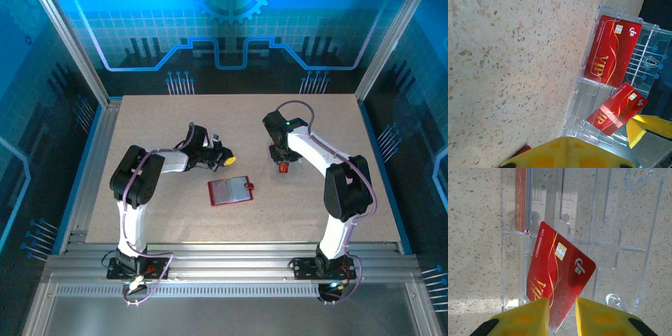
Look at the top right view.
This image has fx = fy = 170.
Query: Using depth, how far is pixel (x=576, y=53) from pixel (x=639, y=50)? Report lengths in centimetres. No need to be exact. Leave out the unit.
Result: 9
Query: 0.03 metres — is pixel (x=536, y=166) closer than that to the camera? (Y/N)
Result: N.
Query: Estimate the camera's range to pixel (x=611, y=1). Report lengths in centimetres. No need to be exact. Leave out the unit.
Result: 25
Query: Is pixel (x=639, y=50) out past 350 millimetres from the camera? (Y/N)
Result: N.
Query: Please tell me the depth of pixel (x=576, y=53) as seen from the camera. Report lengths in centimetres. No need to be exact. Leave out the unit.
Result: 20
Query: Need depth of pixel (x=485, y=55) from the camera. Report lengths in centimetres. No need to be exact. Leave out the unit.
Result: 9
